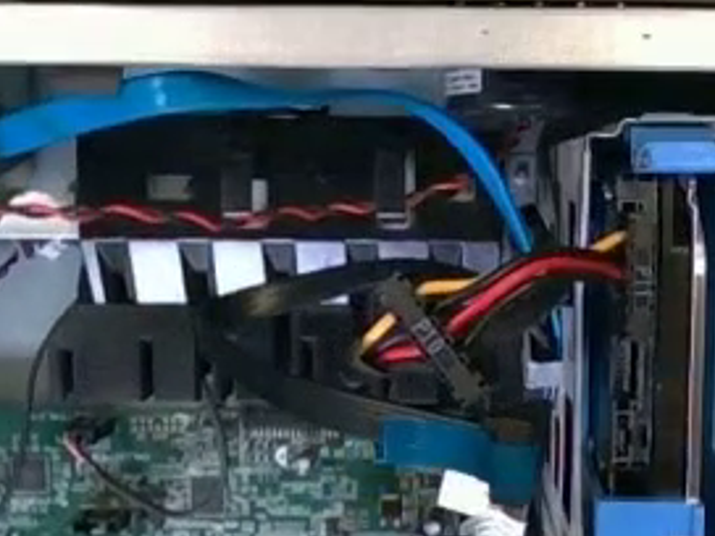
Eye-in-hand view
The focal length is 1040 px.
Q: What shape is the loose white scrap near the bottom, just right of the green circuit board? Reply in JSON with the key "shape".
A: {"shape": "irregular"}
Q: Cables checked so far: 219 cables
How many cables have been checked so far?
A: So far, 219 cables have been checked.
Q: Is it the case that pixel (x=382, y=340) is closer to the camera than pixel (x=579, y=164)? (Y/N)
A: Y
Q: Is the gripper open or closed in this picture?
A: No gripper can be seen in the photo, so there's no telling.
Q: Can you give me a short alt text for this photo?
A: Cables and circuit board inside an electronic device
